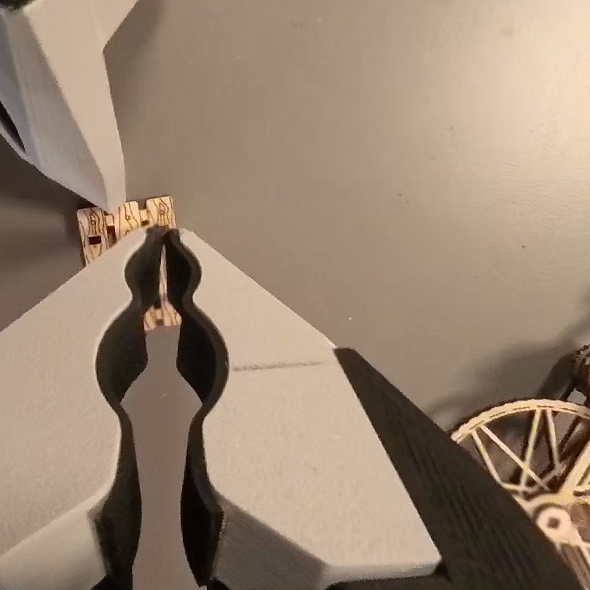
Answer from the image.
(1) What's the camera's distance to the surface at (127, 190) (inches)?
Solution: Roughly 5.8 inches from the viewpoint.
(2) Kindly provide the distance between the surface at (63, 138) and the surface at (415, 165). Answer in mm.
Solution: The distance is about 98 millimeters.
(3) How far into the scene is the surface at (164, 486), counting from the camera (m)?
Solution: Estimated at 0.171 meters.
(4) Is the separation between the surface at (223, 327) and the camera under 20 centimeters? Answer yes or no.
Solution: yes
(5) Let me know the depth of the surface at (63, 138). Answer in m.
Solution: Its depth is about 0.109 meters.
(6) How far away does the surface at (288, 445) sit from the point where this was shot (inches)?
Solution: Looks like 3.2 inches.
